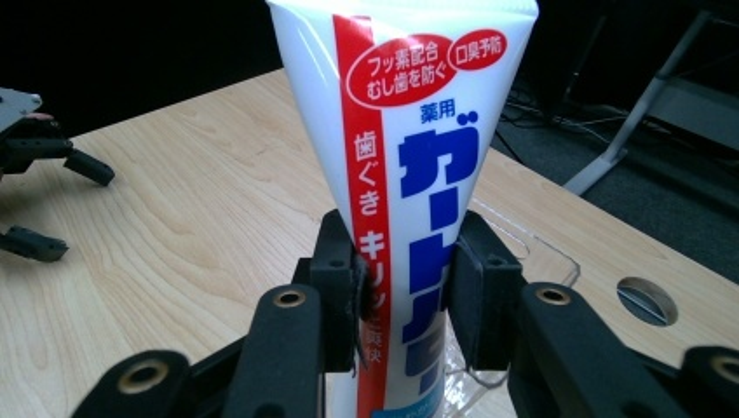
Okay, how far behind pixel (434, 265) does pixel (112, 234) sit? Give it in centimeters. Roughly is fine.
26 cm

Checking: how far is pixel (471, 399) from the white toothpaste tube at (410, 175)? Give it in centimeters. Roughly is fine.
24 cm

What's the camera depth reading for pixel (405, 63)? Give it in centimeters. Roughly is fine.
6 cm

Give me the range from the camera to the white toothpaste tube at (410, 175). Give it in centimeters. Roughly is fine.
7 cm

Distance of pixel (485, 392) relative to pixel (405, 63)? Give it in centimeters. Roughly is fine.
26 cm

